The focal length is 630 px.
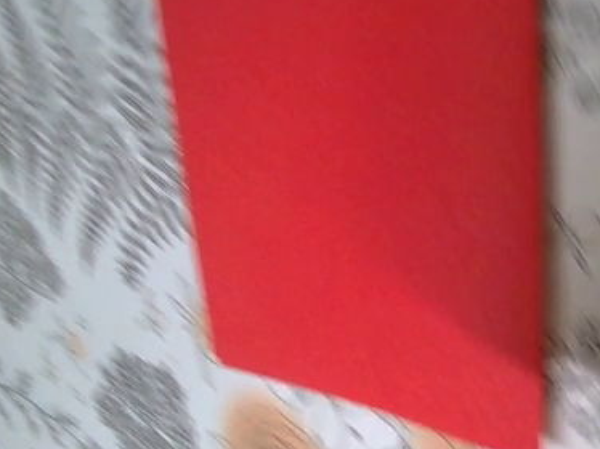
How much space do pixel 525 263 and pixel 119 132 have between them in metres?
0.12

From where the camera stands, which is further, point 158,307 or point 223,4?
point 158,307

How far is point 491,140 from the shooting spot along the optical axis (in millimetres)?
103

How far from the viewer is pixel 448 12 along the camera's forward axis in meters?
0.10

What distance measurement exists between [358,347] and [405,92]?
0.182 feet

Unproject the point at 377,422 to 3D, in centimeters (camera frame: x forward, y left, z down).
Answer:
(13.9, -1.8, 4.5)

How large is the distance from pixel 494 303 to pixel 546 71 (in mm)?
42

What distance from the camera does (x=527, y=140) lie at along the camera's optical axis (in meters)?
0.10

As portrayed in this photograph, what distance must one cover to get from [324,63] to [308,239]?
0.04 metres

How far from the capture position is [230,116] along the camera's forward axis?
144mm

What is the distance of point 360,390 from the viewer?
0.456 ft

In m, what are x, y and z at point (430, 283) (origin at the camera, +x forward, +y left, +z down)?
(0.118, -0.025, 0.011)

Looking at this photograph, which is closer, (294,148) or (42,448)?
(294,148)

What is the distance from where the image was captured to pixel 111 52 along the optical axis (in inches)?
6.72

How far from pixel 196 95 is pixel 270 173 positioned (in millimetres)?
28

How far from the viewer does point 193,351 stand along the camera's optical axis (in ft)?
0.59

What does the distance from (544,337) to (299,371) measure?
6.4 centimetres

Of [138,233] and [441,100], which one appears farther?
[138,233]

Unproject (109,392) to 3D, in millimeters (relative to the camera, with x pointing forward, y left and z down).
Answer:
(221, 64, 57)

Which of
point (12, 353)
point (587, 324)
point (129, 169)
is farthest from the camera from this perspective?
point (12, 353)

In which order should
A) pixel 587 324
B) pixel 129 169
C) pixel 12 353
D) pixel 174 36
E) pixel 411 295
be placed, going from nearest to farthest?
pixel 587 324 → pixel 411 295 → pixel 174 36 → pixel 129 169 → pixel 12 353

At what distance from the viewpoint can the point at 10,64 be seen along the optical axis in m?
0.21

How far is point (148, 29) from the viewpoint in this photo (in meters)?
0.16
